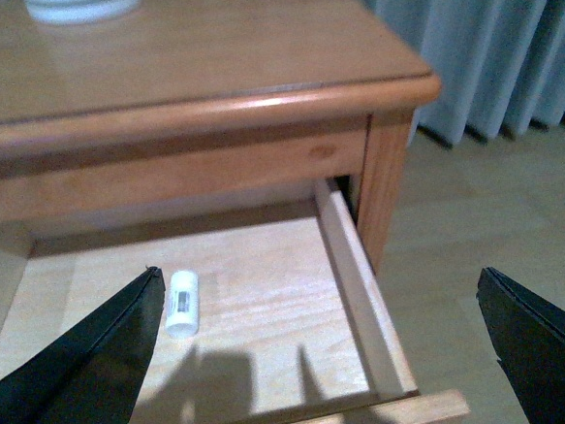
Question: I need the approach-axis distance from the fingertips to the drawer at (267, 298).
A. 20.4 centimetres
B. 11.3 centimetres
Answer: A

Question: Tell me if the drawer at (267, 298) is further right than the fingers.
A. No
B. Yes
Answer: A

